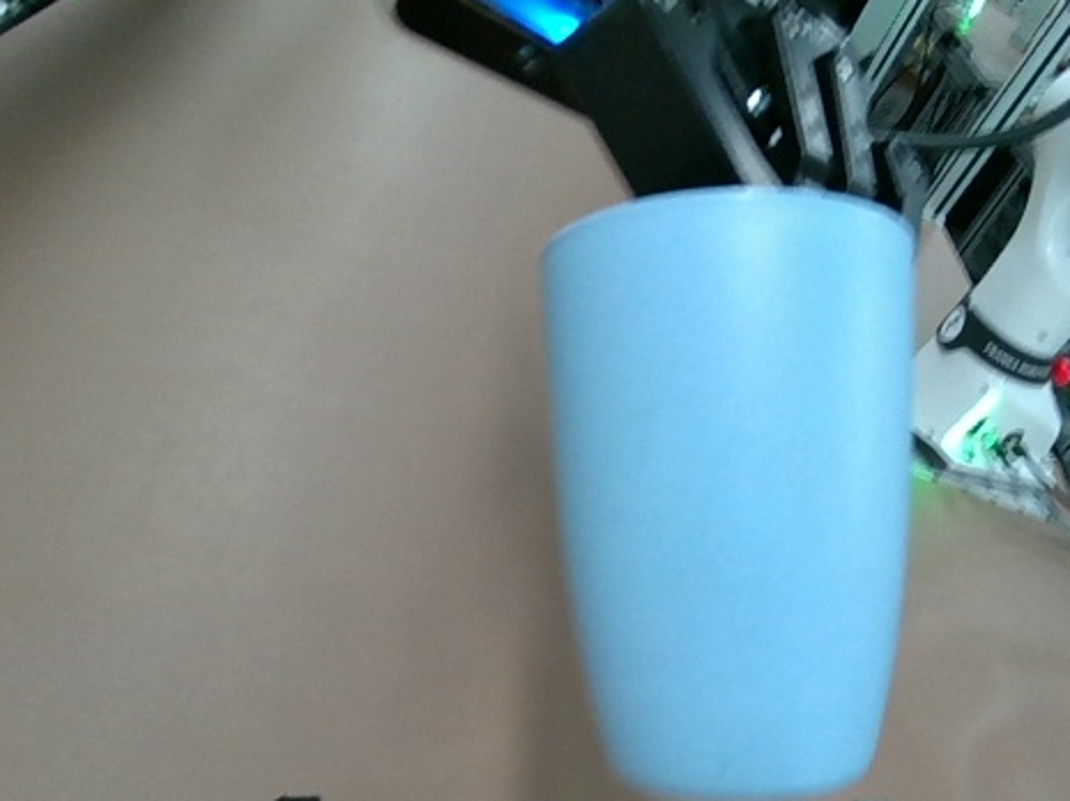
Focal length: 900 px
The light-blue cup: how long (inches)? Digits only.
4.7
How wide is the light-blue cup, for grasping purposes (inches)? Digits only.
2.9
